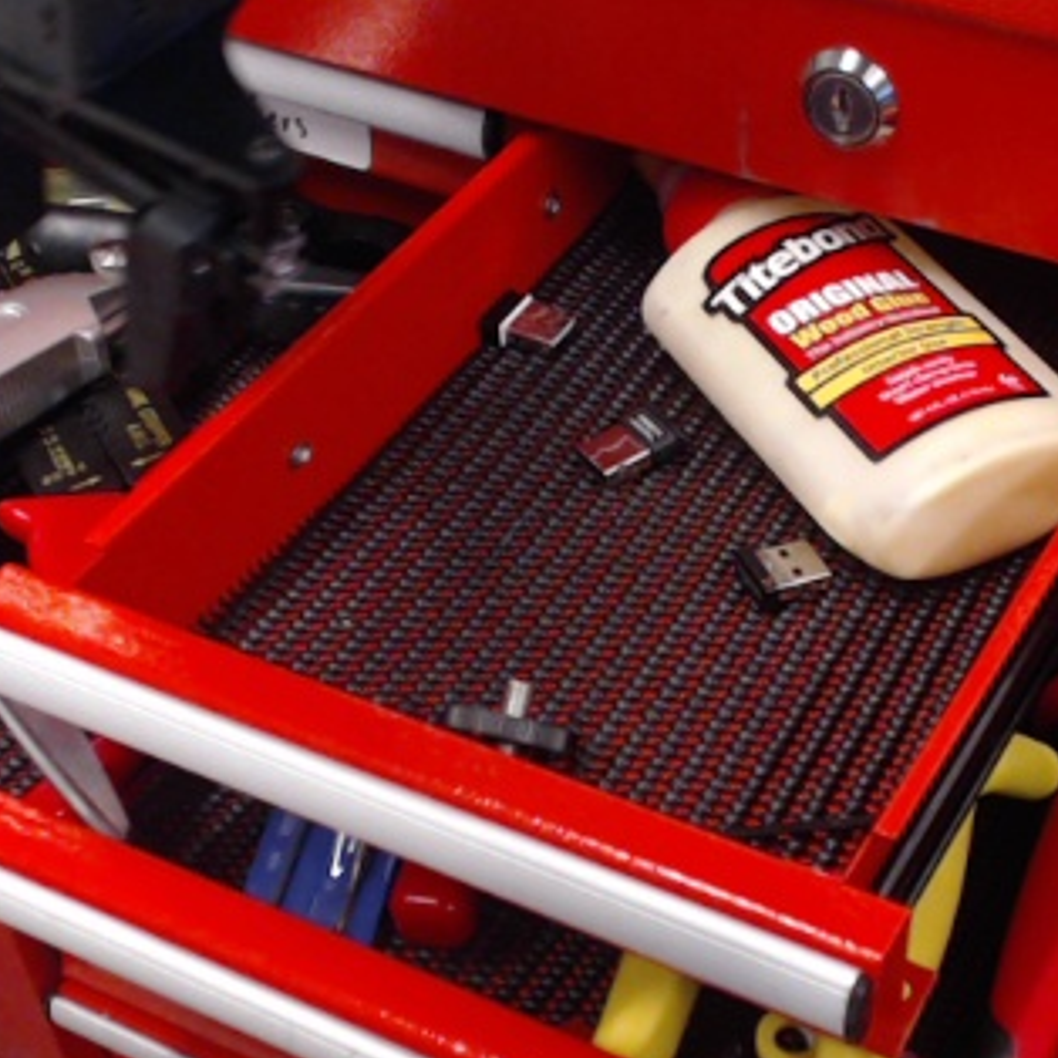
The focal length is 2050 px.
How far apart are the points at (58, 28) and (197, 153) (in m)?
0.03
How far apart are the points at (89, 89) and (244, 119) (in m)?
0.03
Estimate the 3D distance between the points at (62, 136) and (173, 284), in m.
0.04
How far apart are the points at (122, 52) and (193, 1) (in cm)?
1.8
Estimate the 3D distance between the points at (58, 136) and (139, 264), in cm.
3.0
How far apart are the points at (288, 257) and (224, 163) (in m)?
0.02
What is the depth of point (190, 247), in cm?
36.9
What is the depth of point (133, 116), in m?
0.36
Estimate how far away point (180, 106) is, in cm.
36.5
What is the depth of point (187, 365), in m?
0.40
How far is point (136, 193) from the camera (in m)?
0.38
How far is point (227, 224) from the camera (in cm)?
37.5
